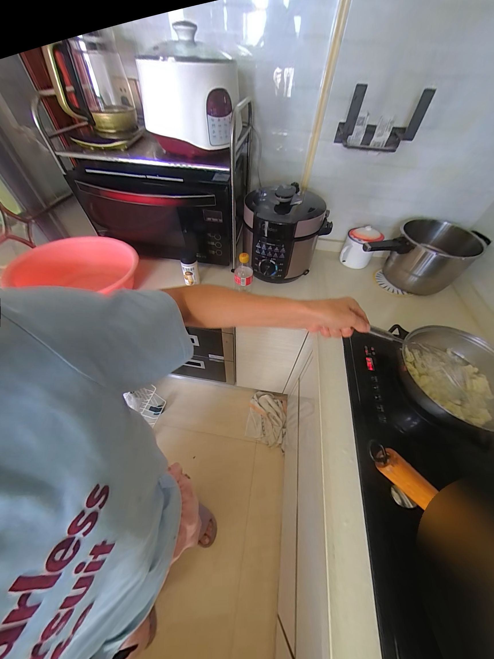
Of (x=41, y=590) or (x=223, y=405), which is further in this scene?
(x=223, y=405)

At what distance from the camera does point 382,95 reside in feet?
2.098

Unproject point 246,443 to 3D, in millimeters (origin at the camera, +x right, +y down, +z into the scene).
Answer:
(-2, 632, 1220)

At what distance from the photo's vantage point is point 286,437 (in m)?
1.221

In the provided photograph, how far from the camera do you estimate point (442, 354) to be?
57.9cm

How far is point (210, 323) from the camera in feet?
1.183

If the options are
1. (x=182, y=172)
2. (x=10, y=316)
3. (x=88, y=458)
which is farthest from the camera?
(x=182, y=172)

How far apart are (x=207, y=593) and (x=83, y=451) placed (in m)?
1.270

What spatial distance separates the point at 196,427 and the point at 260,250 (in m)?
1.043

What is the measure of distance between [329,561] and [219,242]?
84.5 cm

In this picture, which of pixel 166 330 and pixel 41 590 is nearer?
pixel 41 590

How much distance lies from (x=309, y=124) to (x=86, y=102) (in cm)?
69.9

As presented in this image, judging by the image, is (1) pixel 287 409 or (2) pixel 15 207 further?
(1) pixel 287 409

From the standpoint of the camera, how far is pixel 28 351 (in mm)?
140

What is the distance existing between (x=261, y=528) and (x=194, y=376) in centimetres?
78.9

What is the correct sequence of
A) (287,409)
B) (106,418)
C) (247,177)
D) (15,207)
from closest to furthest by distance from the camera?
(106,418) < (15,207) < (247,177) < (287,409)

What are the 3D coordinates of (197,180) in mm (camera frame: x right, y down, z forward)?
(-147, -440, 649)

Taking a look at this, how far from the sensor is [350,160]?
72.6 cm

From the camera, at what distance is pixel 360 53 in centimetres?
55.2

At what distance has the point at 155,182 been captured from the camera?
0.659m

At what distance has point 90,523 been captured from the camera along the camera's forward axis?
172 millimetres

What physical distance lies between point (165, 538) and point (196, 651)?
967mm

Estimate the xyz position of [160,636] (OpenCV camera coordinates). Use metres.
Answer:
(-0.334, 1.184, 0.848)
